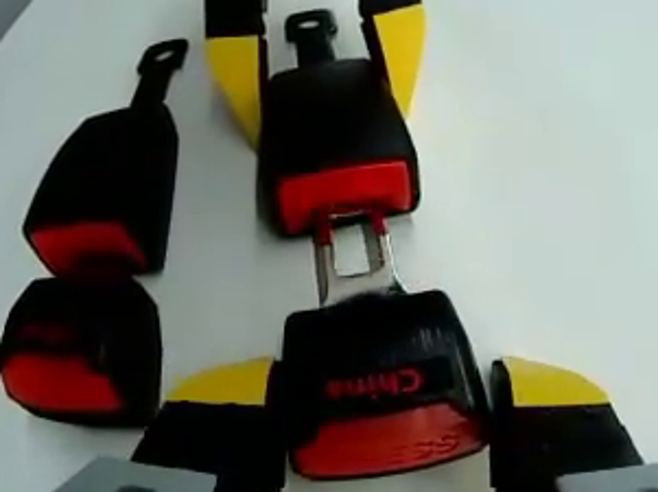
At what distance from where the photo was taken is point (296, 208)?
0.15 metres

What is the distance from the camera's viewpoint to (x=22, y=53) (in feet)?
0.92

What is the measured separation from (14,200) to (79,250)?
0.09 metres

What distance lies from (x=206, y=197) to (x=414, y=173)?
83 millimetres

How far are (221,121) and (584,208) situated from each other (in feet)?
0.52

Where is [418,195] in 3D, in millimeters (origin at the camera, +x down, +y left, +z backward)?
(-17, -30, -152)

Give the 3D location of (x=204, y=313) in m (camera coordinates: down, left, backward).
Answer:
(0.024, 0.042, -0.151)

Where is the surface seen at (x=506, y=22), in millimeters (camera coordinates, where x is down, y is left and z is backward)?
(-123, -99, -224)

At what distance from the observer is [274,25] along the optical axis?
0.800 ft

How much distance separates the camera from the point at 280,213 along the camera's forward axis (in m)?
0.15

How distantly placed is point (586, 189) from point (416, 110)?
0.08 meters

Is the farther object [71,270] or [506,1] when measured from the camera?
[506,1]

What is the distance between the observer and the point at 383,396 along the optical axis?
0.345 ft

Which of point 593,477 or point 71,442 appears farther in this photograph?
point 71,442

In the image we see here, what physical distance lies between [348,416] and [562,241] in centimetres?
9.7

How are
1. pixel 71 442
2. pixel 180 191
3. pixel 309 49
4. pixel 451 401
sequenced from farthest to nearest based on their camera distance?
pixel 309 49 → pixel 180 191 → pixel 71 442 → pixel 451 401

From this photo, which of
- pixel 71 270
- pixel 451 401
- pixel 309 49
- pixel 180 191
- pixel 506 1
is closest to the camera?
pixel 451 401

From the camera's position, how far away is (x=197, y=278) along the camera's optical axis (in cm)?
15.8

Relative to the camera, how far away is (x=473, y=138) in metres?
0.18

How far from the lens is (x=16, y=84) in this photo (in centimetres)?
25.4

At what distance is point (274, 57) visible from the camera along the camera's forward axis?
225mm

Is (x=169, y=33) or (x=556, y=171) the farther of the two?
(x=169, y=33)

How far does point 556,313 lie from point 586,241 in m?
0.03
